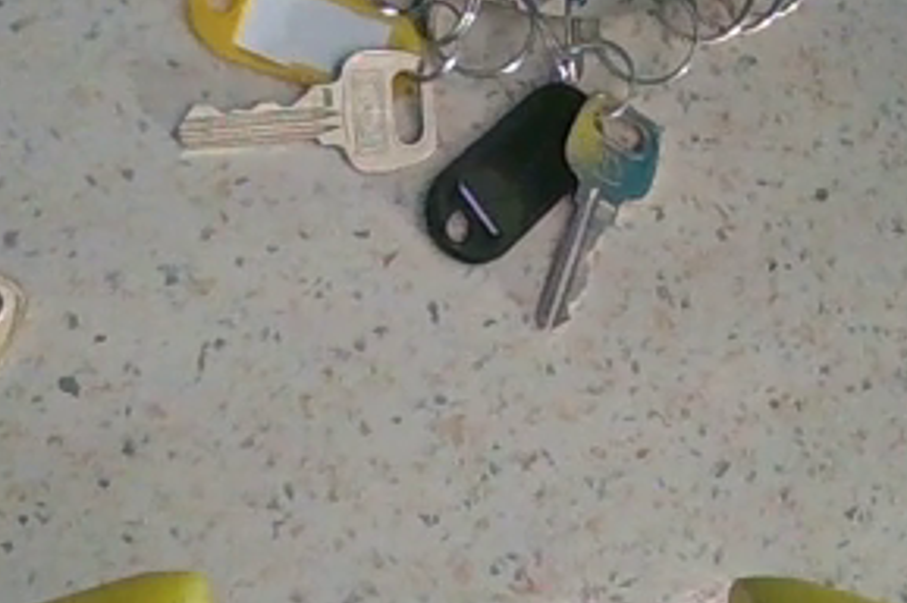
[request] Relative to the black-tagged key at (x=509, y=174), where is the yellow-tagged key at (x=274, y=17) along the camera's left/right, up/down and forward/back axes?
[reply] 4.8 cm left / 3.1 cm up / 1.4 cm back
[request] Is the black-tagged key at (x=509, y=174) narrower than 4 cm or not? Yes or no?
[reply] yes
